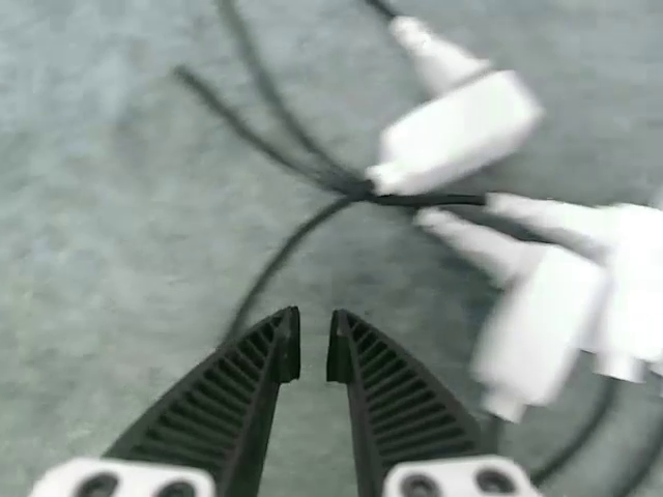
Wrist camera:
Which lies at the greater depth: pixel x=587, y=129 or pixel x=154, y=434?
A) pixel x=154, y=434
B) pixel x=587, y=129
Answer: B
Tell me how far it is between pixel x=154, y=434 and pixel x=587, y=129.
A) 7.9 inches
B) 11.4 inches
Answer: A
Could you estimate how far pixel x=20, y=47 is from the camera?
A) 27.5 inches
B) 12.0 inches
C) 18.1 inches
D) 7.9 inches
Answer: D
